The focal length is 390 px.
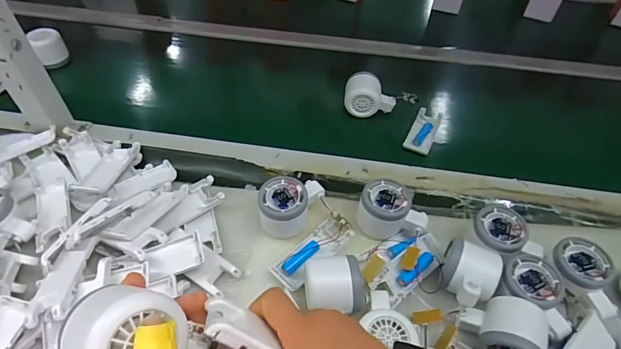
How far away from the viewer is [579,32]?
96.7 cm

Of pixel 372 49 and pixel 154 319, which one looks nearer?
pixel 154 319

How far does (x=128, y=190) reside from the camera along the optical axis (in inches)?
20.02

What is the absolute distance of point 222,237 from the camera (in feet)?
1.580

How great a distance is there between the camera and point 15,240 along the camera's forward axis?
17.29 inches

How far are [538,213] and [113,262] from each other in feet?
1.723

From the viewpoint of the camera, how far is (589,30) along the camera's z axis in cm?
94.3

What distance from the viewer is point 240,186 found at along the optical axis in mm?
543

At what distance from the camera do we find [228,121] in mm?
1456

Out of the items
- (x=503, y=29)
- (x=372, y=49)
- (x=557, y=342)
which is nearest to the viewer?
(x=557, y=342)

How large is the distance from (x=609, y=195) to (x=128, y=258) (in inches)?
27.20

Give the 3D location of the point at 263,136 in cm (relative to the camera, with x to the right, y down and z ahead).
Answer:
(-18.0, -14.5, 148.0)

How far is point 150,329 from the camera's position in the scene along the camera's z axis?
208mm

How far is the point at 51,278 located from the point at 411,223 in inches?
15.42

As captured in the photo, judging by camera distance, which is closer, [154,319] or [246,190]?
[154,319]

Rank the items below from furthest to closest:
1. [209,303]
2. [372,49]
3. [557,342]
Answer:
[372,49] > [557,342] > [209,303]

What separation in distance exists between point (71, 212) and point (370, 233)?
14.65 inches

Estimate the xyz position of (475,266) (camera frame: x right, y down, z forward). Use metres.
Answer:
(0.172, 0.096, 0.407)

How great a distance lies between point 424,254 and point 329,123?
0.939 metres

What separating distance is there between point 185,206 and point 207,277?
4.12 inches

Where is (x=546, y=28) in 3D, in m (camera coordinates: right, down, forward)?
(0.625, -0.387, 1.036)

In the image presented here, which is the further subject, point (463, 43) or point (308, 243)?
point (463, 43)

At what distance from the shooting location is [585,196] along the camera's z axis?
545 millimetres
